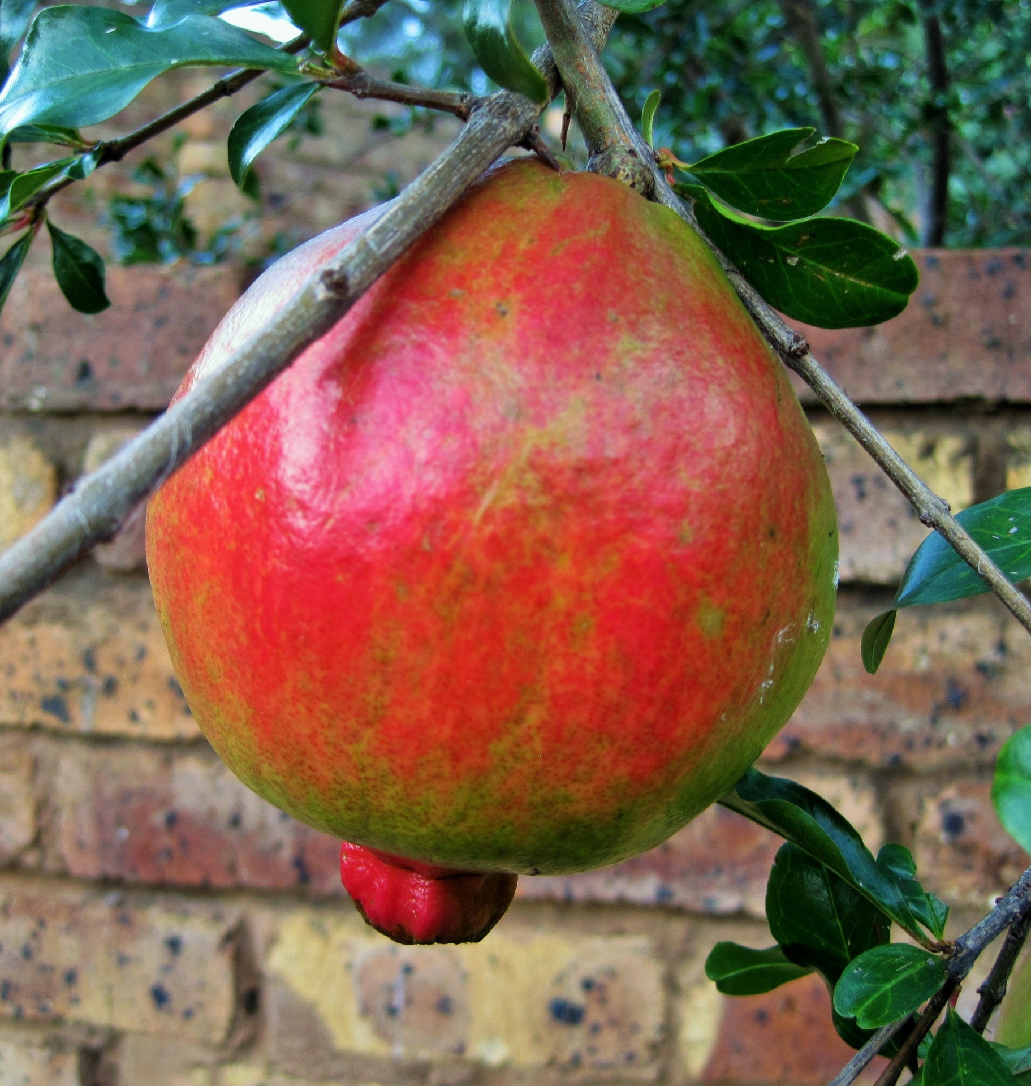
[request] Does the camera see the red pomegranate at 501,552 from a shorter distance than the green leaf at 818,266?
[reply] yes
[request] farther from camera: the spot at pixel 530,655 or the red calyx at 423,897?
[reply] red calyx at 423,897
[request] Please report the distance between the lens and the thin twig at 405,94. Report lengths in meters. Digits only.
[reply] 0.219
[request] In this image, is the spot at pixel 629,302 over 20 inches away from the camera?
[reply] no
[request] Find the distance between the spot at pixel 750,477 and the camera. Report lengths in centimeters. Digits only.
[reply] 21.1
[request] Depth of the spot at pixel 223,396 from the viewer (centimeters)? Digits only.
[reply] 18.7
